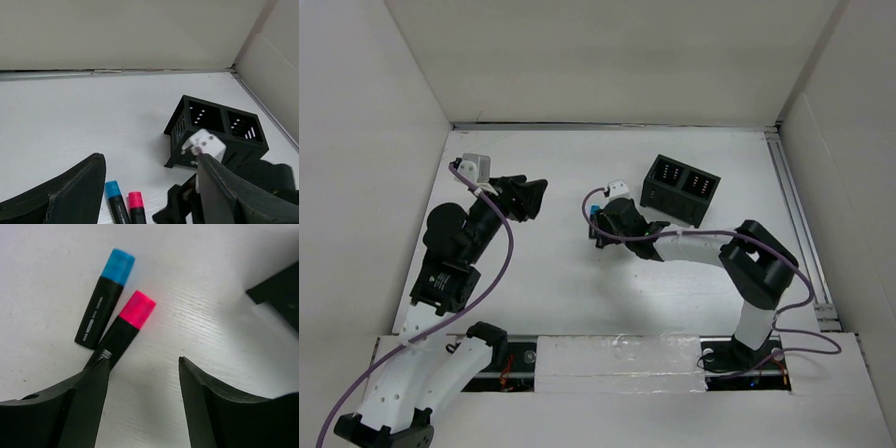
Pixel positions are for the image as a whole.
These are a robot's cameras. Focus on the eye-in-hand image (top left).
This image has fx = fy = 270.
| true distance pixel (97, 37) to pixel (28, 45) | 16.3 centimetres. |
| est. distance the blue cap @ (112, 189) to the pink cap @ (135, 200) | 4.7 centimetres. |
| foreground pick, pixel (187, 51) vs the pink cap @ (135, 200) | The pink cap @ (135, 200). |
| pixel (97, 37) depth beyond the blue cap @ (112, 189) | 20.5 centimetres. |
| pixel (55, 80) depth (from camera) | 68.9 centimetres. |
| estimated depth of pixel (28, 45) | 65.0 centimetres. |
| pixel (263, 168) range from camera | 30.1 centimetres. |
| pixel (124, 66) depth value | 81.7 centimetres. |
